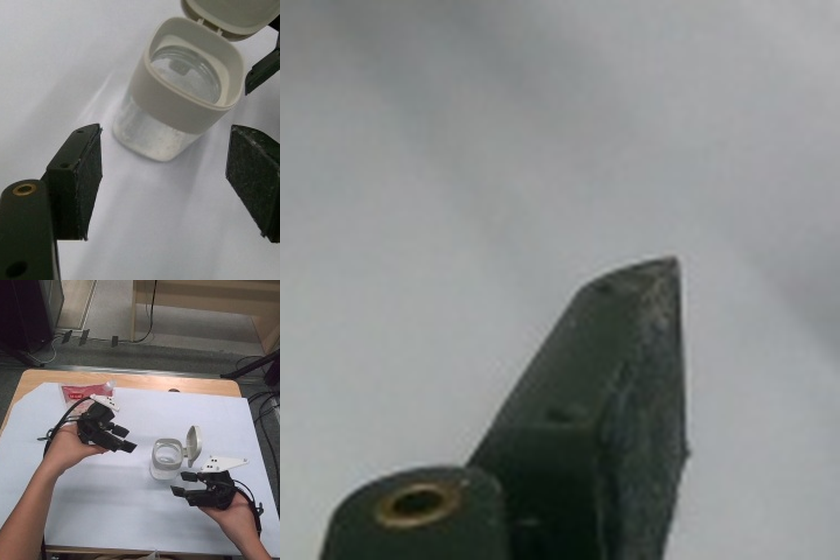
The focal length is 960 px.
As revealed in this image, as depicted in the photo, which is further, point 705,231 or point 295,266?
point 295,266

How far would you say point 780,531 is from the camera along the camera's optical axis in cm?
17.3

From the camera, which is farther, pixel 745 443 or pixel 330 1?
pixel 330 1

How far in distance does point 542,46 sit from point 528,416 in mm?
216

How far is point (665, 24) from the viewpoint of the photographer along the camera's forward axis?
0.862 feet

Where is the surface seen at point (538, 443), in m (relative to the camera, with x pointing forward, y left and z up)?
(0.074, 0.001, -0.012)

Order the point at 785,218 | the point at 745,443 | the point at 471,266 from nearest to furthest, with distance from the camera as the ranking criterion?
the point at 745,443
the point at 785,218
the point at 471,266

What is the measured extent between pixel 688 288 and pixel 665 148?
43 millimetres

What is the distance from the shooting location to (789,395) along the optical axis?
0.616 ft

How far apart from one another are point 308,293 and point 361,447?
0.168 feet

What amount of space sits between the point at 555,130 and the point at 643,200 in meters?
0.039

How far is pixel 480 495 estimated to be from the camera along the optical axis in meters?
0.072

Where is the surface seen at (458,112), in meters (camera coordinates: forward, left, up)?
(0.277, 0.026, 0.046)

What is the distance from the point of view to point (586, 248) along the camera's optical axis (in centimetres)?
23.1

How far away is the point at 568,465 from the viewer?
73 millimetres

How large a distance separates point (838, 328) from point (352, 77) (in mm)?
176

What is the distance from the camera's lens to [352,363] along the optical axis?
9.56 inches

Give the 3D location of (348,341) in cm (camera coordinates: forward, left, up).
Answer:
(24.8, 4.8, -1.5)

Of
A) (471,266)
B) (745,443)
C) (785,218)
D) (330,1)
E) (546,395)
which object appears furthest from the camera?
(330,1)

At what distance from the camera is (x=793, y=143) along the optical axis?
222mm

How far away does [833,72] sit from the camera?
0.750ft

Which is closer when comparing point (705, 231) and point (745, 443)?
point (745, 443)

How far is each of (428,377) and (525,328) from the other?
0.024m
